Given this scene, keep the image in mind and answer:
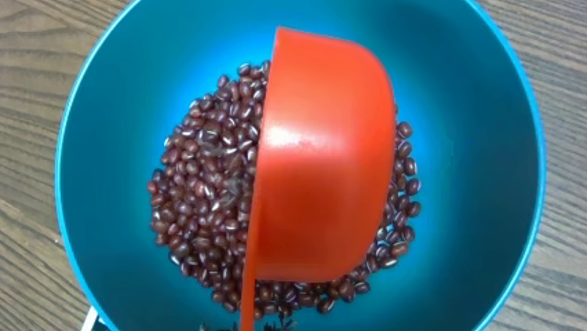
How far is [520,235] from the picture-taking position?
14.6 centimetres

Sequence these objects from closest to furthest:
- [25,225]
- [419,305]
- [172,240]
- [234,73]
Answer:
[419,305] → [172,240] → [234,73] → [25,225]

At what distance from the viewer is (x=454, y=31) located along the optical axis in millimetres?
169

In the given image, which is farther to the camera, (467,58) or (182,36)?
(182,36)

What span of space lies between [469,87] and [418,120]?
0.036 meters

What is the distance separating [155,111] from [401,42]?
112 millimetres

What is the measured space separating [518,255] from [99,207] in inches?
5.90

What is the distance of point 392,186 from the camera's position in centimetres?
20.5

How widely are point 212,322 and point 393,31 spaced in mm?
144

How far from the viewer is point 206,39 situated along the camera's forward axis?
203 millimetres

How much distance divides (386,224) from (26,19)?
26.8cm

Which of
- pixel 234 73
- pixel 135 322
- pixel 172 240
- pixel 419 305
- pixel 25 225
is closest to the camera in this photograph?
pixel 135 322

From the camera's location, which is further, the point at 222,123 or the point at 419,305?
the point at 222,123

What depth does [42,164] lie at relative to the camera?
26.7 cm

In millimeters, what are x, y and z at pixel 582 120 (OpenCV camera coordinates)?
(154, -24, 253)

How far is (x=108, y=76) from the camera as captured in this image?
0.172m

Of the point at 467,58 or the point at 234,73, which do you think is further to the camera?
the point at 234,73

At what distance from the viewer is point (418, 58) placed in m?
0.193

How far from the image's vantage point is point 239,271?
0.192 metres

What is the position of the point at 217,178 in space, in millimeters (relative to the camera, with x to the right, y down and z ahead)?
(-35, 6, 199)

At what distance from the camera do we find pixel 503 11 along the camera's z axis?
26.9 cm

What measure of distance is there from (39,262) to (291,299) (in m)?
0.163

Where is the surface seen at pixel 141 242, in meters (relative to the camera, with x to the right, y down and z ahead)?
(-0.067, 0.034, 0.190)
